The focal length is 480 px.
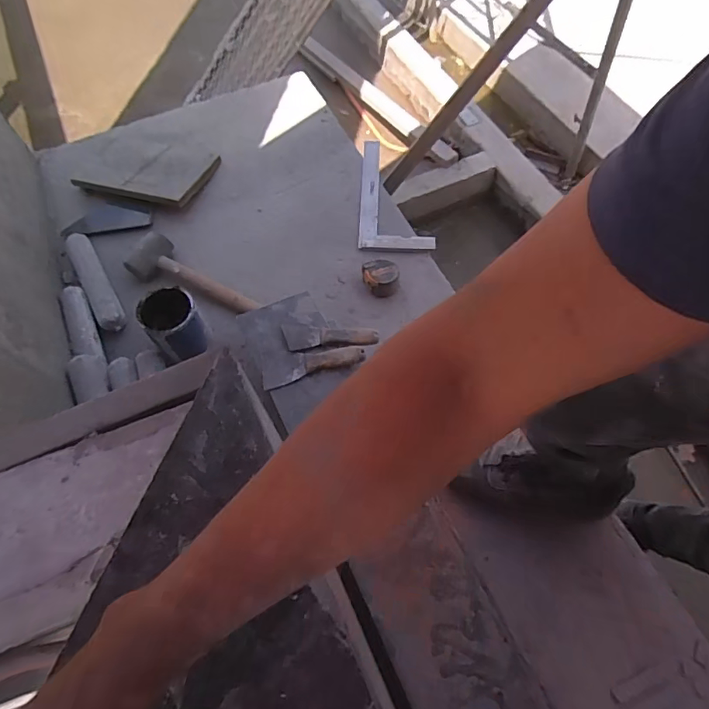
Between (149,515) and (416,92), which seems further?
(416,92)

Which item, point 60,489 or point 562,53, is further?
point 562,53

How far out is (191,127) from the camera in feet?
4.236

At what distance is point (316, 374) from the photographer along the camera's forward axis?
0.823 m

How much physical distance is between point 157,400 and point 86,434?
72 mm

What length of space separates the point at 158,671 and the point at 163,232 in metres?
0.989

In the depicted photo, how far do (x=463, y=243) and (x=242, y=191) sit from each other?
1263mm

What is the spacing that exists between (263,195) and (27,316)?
0.587m

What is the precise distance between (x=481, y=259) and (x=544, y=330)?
2.073 m

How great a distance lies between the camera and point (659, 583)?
0.753 m

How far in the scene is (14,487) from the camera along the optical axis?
0.442 m

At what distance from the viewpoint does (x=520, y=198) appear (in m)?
2.045

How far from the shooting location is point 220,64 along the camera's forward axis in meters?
2.235

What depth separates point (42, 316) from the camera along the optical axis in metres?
0.848

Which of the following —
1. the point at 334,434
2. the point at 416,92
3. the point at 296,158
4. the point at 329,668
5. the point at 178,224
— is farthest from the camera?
the point at 416,92

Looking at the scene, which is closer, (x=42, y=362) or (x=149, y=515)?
(x=149, y=515)

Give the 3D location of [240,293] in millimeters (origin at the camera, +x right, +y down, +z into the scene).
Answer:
(-239, -127, 995)

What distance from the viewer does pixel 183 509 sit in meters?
0.397

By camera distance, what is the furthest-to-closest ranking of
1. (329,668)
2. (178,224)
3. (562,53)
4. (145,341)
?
(562,53)
(178,224)
(145,341)
(329,668)

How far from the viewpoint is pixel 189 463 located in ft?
1.361

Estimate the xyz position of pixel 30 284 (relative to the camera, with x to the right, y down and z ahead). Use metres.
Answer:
(-0.591, -0.128, 0.867)

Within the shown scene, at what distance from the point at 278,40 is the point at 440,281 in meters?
1.718

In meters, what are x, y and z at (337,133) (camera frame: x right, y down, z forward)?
(-0.044, -0.586, 1.258)
